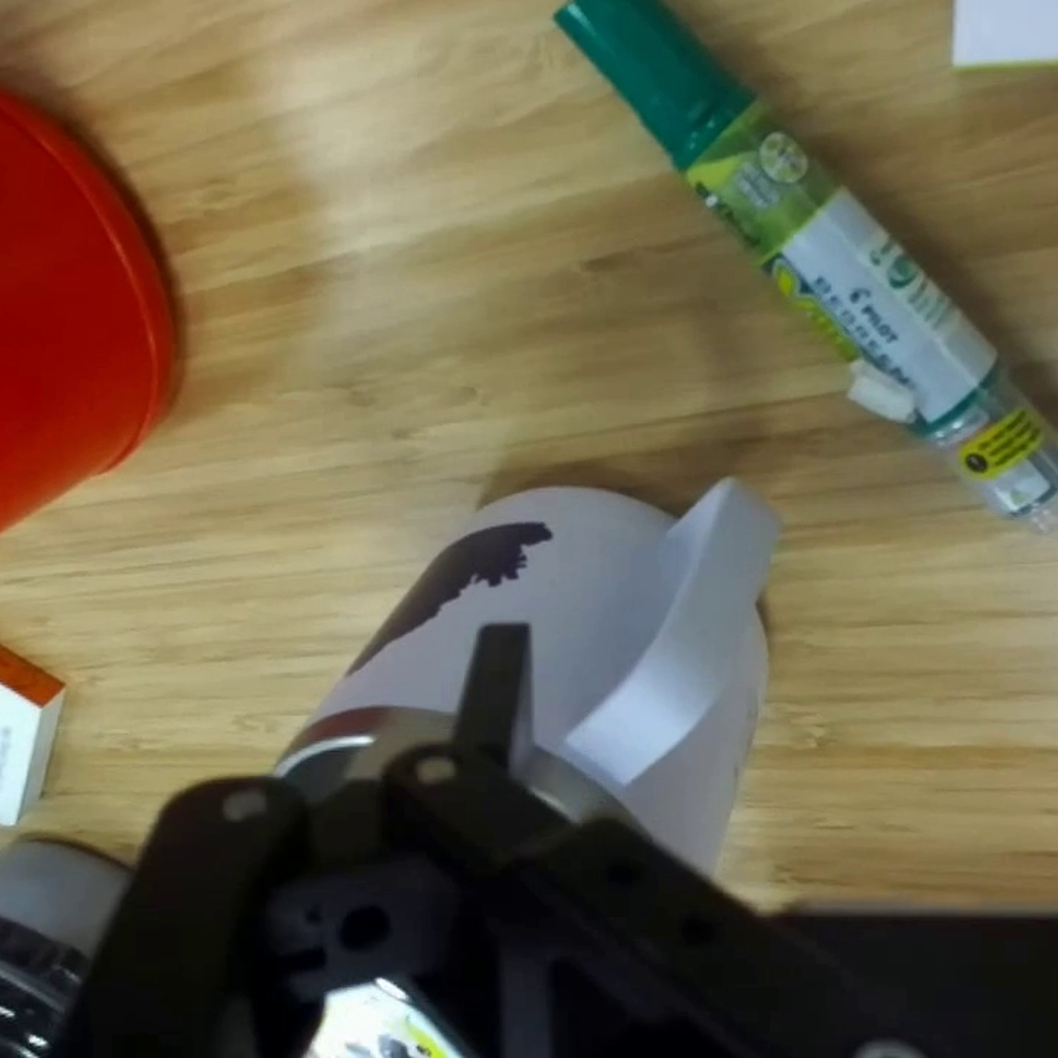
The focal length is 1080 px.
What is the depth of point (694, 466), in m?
0.257
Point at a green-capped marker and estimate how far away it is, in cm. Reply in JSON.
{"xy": [932, 384], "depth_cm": 20.3}
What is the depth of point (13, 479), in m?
0.241
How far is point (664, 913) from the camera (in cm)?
8.7
